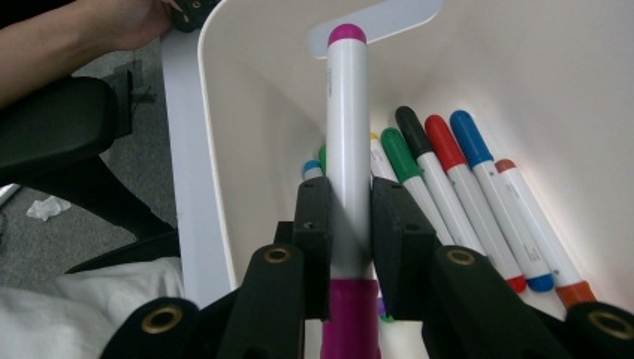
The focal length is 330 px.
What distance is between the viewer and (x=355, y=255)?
0.315 feet

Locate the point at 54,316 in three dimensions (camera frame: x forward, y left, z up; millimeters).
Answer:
(300, 244, -127)

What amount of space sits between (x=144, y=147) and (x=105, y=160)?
0.157 meters

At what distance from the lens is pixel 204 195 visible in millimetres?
280

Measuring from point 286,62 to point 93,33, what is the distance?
0.732 feet

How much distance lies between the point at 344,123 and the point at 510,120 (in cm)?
18.0

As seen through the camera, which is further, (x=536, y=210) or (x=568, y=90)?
(x=536, y=210)

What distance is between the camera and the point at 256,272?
0.064 metres

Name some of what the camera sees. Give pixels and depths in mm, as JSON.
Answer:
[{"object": "bin wall", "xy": [540, 68], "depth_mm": 192}]

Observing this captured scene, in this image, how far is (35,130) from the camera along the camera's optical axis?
0.965 ft

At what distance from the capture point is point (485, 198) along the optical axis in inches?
9.16

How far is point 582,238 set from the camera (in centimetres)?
20.2

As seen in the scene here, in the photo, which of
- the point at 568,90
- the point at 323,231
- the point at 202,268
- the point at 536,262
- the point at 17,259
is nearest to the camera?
the point at 323,231

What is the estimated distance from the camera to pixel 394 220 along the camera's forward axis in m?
0.079

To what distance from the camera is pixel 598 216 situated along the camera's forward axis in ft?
0.621

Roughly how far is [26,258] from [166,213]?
1.612 ft

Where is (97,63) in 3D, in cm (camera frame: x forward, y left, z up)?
(136.6, 92.8, 49.2)

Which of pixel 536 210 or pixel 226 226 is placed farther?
pixel 536 210
